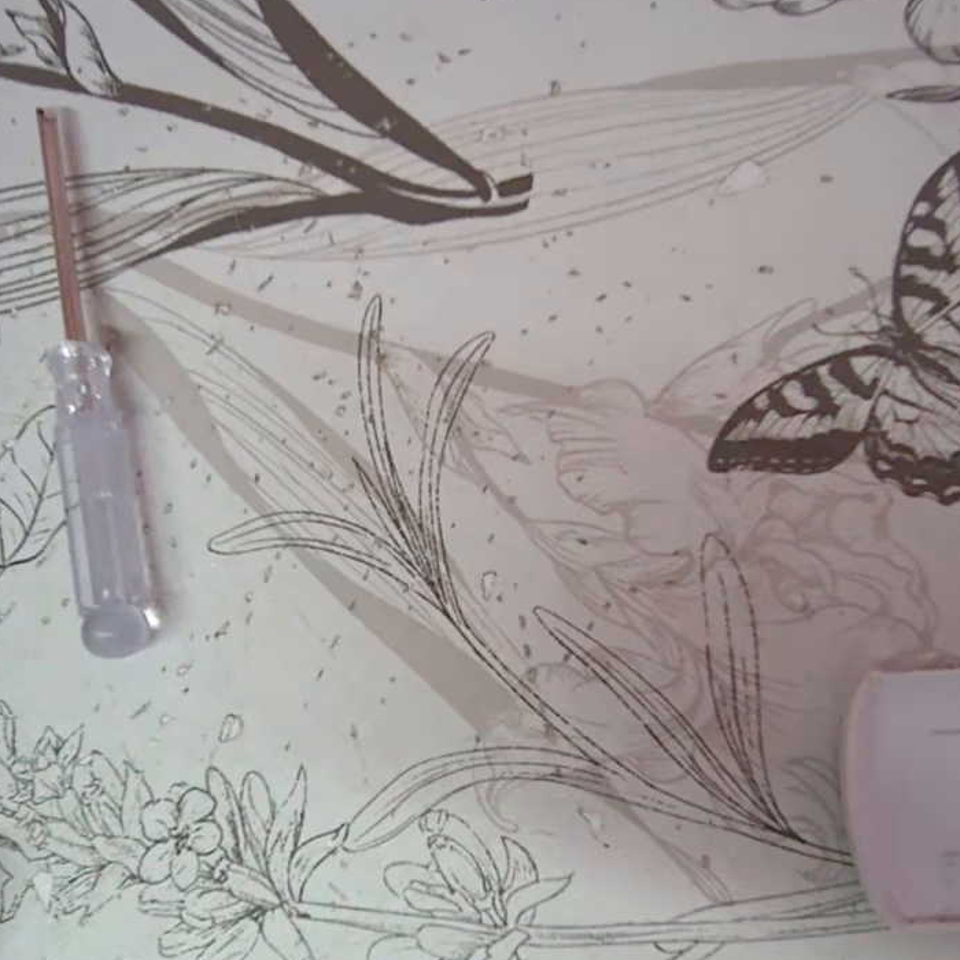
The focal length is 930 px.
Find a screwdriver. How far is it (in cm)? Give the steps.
Pixel: (104, 509)
Endpoints: (38, 112), (125, 655)
Span in pixels = √((125 − 38)² + (655 − 112)²) = 550 px
Actual span ≈ 14.3 cm
Distance = focal length × actual span / span in pixels = 930 × 14.3 / 550 = 24.2 cm
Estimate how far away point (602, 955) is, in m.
0.199
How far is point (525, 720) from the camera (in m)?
0.210
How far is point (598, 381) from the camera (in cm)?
22.0
